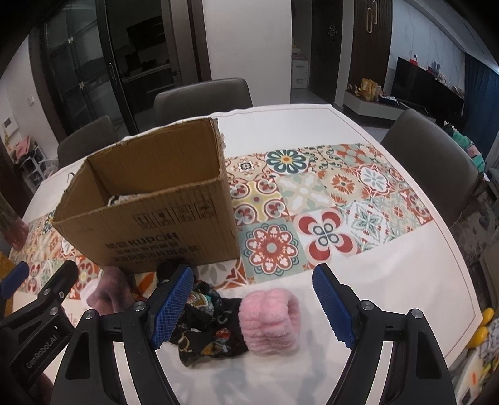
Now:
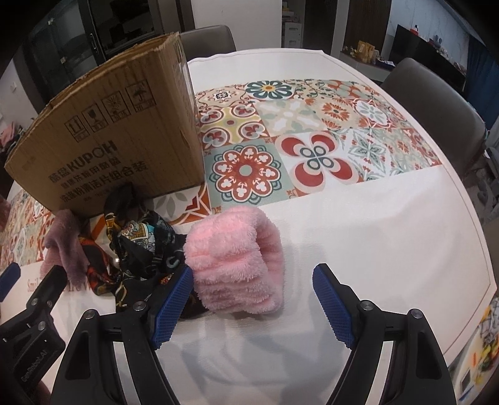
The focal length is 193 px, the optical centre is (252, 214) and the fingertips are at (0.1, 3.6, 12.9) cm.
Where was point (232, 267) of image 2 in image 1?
[274, 328]
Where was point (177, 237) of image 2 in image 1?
[222, 300]
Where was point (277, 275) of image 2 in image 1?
[296, 327]
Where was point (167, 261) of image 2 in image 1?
[218, 318]
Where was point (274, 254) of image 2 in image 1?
[295, 314]
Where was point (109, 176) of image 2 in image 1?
[166, 252]
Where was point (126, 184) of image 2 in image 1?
[180, 260]
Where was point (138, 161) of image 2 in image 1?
[193, 245]
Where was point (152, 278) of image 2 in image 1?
[210, 331]
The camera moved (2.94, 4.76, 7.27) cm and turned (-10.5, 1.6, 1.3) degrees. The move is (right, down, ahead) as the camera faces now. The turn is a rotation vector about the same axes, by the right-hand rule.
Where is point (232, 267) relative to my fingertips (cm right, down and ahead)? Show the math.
In image 1: (274, 328)
Lens distortion: too large to triangulate
Depth ~ 10.5 cm
Right of the camera = (x - centre x) * depth / focal length = (232 - 252) * 10.5 / 193 = -1.1 cm
Down from the camera = (y - centre y) * depth / focal length = (267 - 214) * 10.5 / 193 = 2.9 cm
From the fingertips = (right, down, depth) - fingertips = (-1.1, 2.9, 10.5) - (0.1, 3.6, 12.9) = (-1.2, -0.7, -2.4) cm
Between the fingers? maybe
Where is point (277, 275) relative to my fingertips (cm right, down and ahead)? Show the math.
In image 1: (296, 327)
Lens distortion: too large to triangulate
Depth ~ 14.3 cm
Right of the camera ~ 1.9 cm
Down from the camera ~ 4.7 cm
From the fingertips = (right, down, depth) - fingertips = (1.9, 4.7, 14.3) - (0.1, 3.6, 12.9) = (1.8, 1.1, 1.4) cm
Between the fingers? maybe
